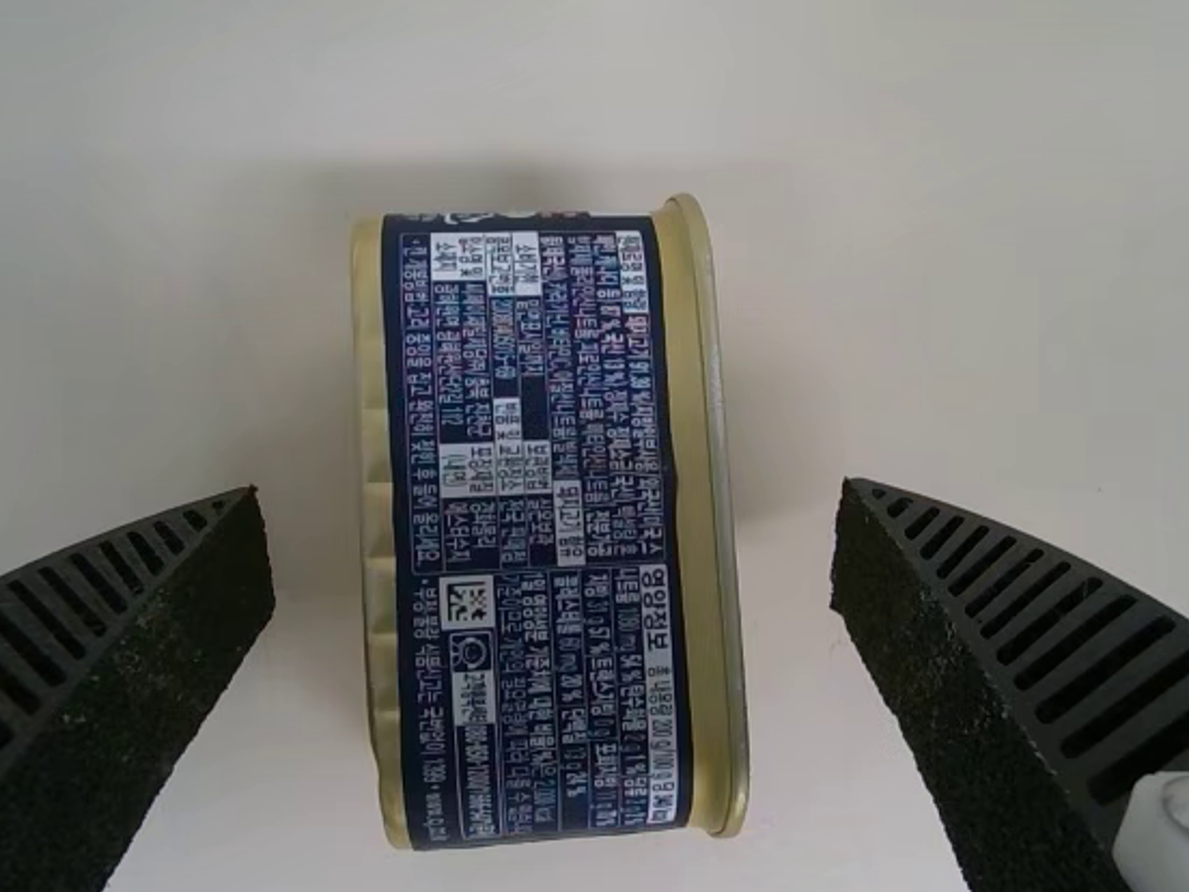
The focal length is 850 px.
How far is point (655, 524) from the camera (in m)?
0.117
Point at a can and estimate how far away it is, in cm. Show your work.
Location: (552, 630)
Edge pixels: (524, 213), (565, 834)
Apparent size = √((565 − 524)² + (834 − 213)²) = 622 px
Actual size ≈ 8.7 cm
Depth = focal length × actual size ÷ apparent size = 850 × 8.7 ÷ 622 = 11.9 cm
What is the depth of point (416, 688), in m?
0.112
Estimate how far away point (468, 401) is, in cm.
11.5
